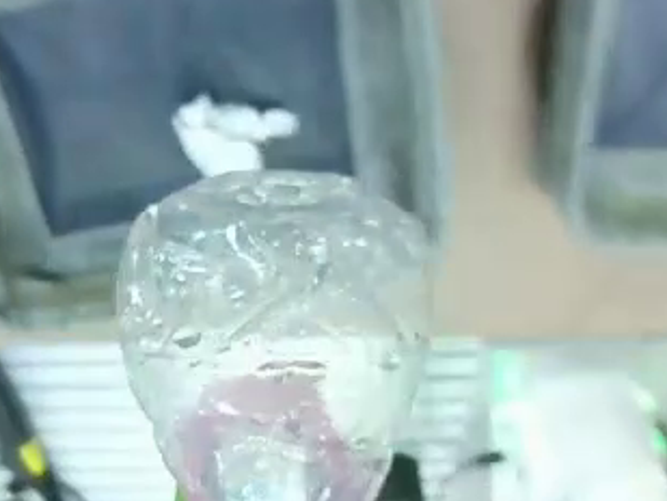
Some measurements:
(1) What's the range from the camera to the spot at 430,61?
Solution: About 0.402 m from the camera.
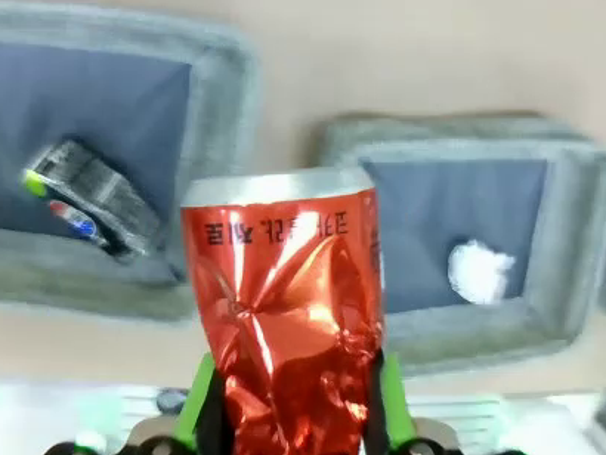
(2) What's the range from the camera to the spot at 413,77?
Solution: About 0.501 m from the camera.
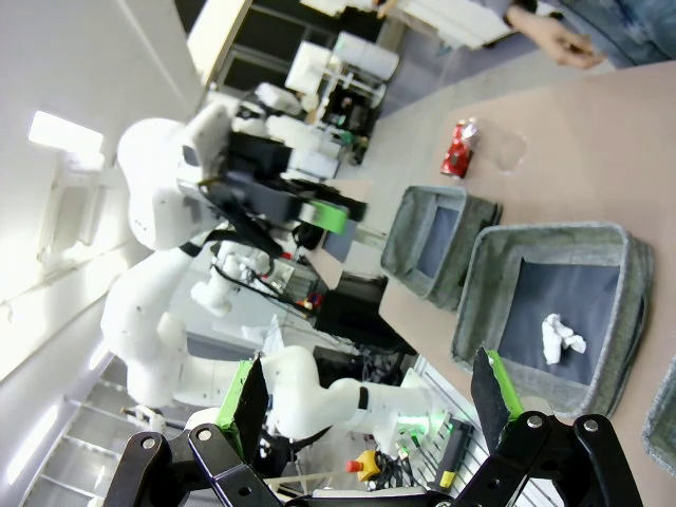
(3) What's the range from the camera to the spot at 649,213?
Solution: About 0.364 m from the camera.
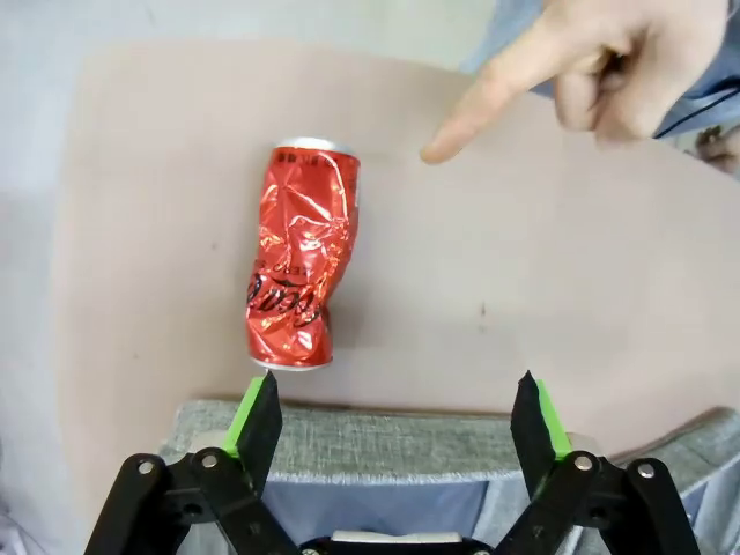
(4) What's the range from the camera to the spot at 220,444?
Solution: About 0.105 m from the camera.
